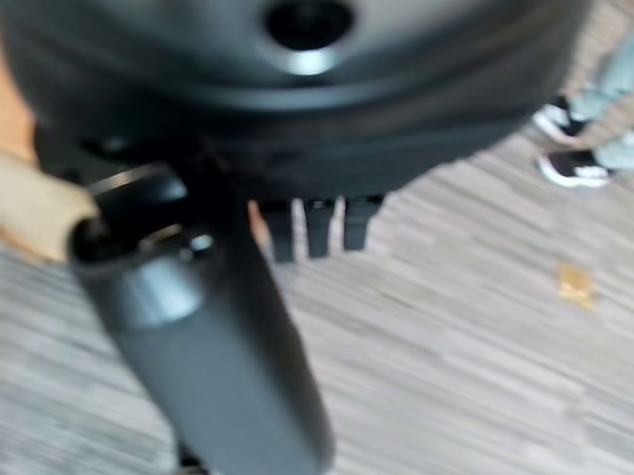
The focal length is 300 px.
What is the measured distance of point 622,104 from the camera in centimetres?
105.5

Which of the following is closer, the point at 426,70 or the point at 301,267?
the point at 426,70

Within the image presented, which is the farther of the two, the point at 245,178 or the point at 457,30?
the point at 245,178

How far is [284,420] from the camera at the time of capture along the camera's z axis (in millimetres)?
75

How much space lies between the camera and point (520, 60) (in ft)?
0.14

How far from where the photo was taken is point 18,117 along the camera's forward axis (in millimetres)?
137

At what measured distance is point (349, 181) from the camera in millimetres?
65

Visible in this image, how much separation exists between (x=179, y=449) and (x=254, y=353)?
0.42m

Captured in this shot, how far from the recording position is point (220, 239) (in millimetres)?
59

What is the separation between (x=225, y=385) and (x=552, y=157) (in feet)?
3.56

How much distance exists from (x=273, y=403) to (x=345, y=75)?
71 millimetres

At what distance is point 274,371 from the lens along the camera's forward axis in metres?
0.07

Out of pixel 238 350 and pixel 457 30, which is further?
pixel 238 350

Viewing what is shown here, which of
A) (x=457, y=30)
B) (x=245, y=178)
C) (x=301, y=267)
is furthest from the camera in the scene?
(x=301, y=267)

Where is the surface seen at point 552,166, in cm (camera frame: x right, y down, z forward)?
(66.4, -22.8, 84.1)

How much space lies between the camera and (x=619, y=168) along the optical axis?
0.88 m

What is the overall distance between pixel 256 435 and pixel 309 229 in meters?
0.08

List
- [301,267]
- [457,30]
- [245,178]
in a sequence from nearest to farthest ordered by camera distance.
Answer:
[457,30] → [245,178] → [301,267]

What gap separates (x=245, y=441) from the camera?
0.07 m

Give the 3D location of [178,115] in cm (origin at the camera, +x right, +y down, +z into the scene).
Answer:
(-2.3, -2.2, 5.0)

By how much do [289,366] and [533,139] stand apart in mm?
1088

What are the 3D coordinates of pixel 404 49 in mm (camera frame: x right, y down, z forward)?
(12, -28, 42)
